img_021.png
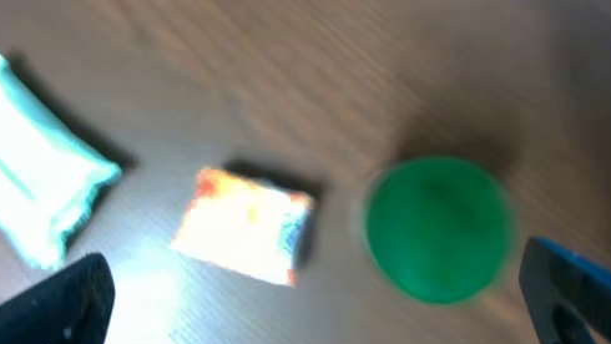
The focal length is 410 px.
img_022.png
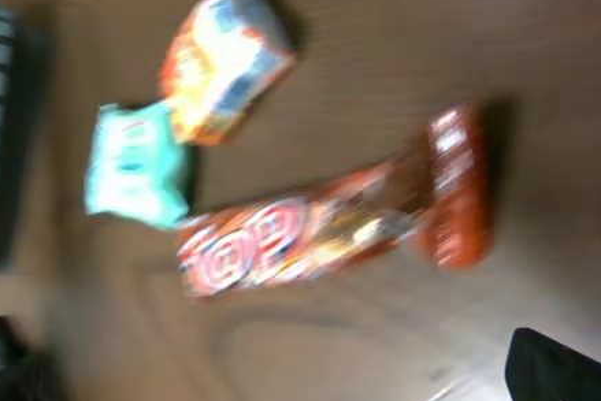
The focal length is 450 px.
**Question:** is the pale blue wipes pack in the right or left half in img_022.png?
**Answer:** left

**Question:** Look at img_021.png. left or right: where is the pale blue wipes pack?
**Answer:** left

